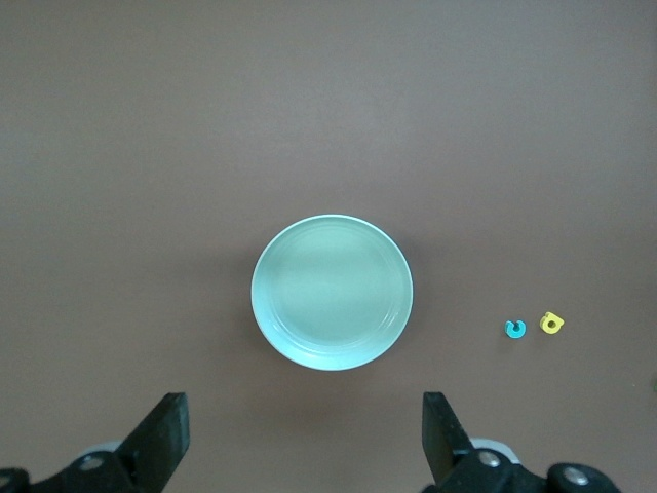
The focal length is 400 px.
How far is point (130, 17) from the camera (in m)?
0.454
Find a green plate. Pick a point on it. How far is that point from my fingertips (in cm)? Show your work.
Where the fingertips would meet: at (306, 401), depth ≈ 16.4 cm
Green plate: at (332, 285), depth ≈ 50.9 cm
Forward = object depth − fingertip depth = 50.9 − 16.4 = 34.5 cm
Right of the fingertips ≈ 1.1 cm
Down from the fingertips ≈ -1.9 cm
Straight-line distance = √(forward² + right² + down²) = √(34.5² + 1.1² + (-1.9)²) = 34.6 cm
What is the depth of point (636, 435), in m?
0.557
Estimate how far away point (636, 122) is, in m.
0.481
